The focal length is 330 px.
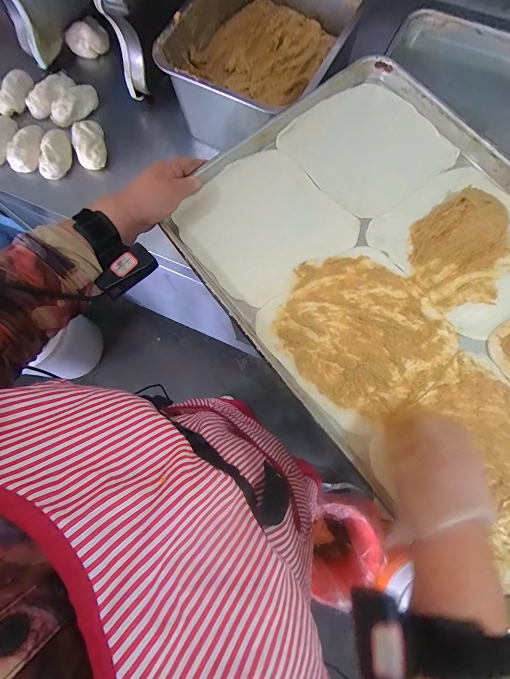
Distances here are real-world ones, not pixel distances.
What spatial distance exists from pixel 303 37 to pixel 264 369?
95.8 cm

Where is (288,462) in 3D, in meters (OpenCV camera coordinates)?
(0.045, 0.167, 0.444)

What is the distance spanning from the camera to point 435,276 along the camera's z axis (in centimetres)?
40.7

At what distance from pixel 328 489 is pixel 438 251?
854 millimetres

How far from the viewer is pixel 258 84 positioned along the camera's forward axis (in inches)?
23.15

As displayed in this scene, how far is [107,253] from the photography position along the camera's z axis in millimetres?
375

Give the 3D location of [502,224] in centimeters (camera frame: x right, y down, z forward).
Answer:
(30.0, -13.9, 39.6)

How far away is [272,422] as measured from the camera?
1.286 meters

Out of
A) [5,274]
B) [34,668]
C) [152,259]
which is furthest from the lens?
[152,259]

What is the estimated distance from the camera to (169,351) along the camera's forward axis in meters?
1.381

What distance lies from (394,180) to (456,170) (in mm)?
83

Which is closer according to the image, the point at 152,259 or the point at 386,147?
the point at 152,259

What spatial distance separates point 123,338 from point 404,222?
45.86 inches

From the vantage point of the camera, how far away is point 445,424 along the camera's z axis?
30.0cm

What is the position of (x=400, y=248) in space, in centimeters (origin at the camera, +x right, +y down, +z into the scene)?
(18.6, -11.7, 41.7)

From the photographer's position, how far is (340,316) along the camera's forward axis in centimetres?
40.0

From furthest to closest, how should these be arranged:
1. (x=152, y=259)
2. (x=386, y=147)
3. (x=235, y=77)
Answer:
1. (x=235, y=77)
2. (x=386, y=147)
3. (x=152, y=259)

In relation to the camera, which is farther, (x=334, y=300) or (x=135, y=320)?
(x=135, y=320)

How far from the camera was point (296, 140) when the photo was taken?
0.459 m

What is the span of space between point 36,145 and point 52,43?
27.1cm

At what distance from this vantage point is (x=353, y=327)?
39.7cm

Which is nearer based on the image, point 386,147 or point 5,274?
point 5,274

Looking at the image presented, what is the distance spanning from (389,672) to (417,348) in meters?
0.289
